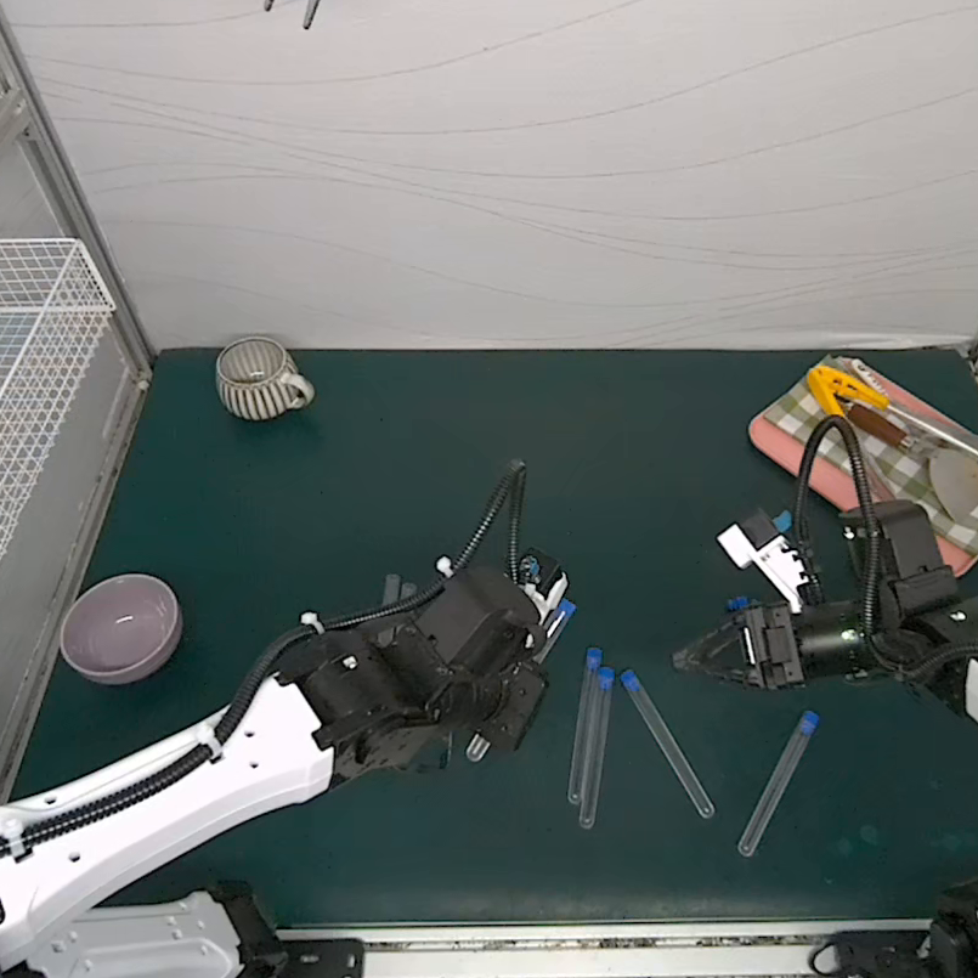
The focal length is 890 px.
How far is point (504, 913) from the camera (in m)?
0.791
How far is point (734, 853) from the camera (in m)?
0.817
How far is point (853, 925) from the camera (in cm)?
77.5
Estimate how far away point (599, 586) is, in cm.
74.1
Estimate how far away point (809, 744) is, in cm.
87.7
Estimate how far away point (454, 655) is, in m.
0.570
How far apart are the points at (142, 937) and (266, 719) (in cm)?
19.1
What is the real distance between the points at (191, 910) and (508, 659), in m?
0.287
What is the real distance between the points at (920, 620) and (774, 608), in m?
0.110
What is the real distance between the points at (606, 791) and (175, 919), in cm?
40.1
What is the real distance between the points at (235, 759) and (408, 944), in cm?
40.1
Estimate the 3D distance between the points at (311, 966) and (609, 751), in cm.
32.3
